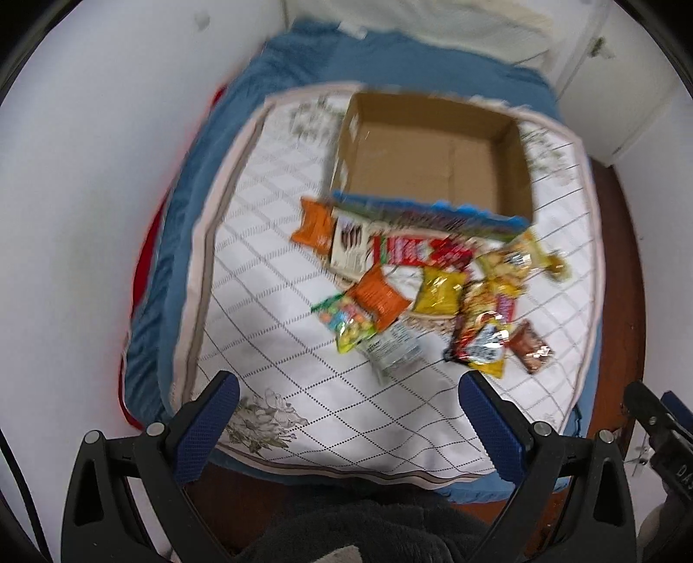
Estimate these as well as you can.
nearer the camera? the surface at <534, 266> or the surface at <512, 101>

The surface at <534, 266> is nearer the lens.

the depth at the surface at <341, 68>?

The depth is 30.9 inches.

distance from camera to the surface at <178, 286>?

It's roughly 15.9 inches from the lens.

